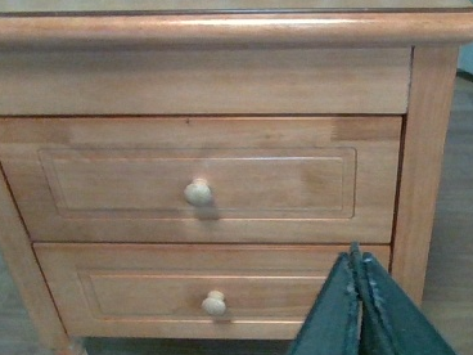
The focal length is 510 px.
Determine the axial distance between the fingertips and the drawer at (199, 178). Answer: Approx. 32.6 centimeters.
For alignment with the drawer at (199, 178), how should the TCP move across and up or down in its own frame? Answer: Left: 10.5 centimeters; down: 19.3 centimeters.
